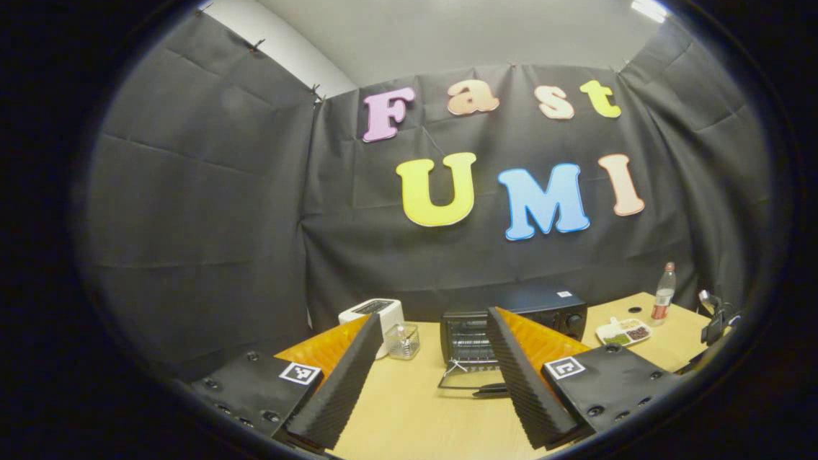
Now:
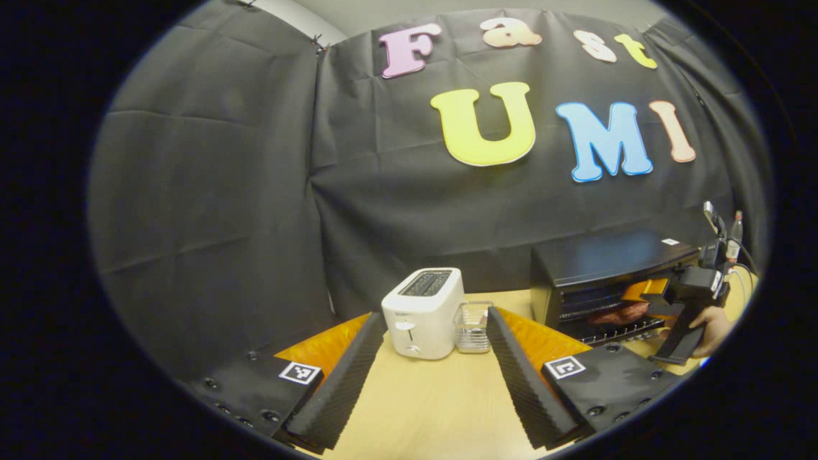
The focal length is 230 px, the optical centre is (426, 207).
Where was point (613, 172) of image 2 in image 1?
[546, 231]
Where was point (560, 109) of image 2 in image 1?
[502, 176]
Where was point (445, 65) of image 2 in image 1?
[412, 132]
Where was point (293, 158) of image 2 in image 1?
[288, 204]
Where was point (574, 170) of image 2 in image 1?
[508, 230]
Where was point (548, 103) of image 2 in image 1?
[493, 170]
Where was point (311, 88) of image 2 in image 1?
[307, 143]
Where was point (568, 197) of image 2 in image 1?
[500, 252]
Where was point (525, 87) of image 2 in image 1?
[473, 157]
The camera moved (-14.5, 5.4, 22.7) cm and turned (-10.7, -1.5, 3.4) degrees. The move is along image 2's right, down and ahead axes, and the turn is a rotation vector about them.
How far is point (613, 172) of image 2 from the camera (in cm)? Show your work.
Match in image 1: (546, 231)
Lens distortion: too large to triangulate
Estimated depth ≈ 60.0 cm
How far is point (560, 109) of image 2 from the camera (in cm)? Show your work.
Match in image 1: (502, 176)
Lens distortion: too large to triangulate
Estimated depth ≈ 65.3 cm
